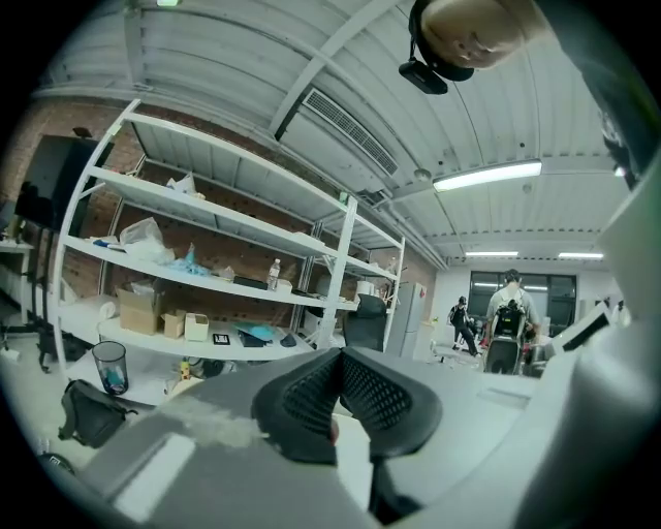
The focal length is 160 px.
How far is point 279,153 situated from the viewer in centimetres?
150.9

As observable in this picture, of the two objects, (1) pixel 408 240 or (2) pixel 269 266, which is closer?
(2) pixel 269 266

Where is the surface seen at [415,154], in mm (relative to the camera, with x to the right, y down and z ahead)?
(847, -1177, 1304)

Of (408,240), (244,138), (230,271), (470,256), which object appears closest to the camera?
(230,271)

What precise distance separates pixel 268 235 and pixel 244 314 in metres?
0.827

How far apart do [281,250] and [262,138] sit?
1.245 meters

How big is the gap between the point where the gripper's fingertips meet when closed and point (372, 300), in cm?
107.3

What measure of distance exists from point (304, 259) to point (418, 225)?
255.3 cm

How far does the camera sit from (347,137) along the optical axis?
4.208 feet

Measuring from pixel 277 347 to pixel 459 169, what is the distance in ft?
8.734

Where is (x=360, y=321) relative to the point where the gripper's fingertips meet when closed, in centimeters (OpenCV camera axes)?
(18.2, 33.2, 95.0)

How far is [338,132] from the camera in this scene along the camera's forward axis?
125.0 centimetres

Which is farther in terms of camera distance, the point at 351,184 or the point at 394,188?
the point at 394,188

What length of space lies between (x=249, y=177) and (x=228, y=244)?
0.629 m

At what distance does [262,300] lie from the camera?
1.465m

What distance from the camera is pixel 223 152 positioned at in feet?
2.517

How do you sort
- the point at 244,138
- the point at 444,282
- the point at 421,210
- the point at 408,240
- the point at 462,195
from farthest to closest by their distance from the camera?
1. the point at 444,282
2. the point at 408,240
3. the point at 421,210
4. the point at 462,195
5. the point at 244,138

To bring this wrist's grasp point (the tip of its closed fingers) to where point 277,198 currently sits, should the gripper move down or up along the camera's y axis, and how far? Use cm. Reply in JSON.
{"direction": "up", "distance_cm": 70.4}

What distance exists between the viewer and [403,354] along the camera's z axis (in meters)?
2.124

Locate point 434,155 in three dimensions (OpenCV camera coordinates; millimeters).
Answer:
(1147, -1286, 1377)

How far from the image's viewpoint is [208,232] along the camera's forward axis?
3.808ft

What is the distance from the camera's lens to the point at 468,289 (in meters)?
3.595

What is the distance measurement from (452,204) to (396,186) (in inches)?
38.93

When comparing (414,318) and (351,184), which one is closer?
(351,184)

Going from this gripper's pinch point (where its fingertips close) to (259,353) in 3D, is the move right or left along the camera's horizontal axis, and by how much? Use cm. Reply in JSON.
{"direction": "left", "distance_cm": 49.8}

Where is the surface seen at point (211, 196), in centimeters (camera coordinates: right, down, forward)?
(-113.0, -65.1, 114.5)

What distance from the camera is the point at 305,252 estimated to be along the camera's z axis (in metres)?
1.455
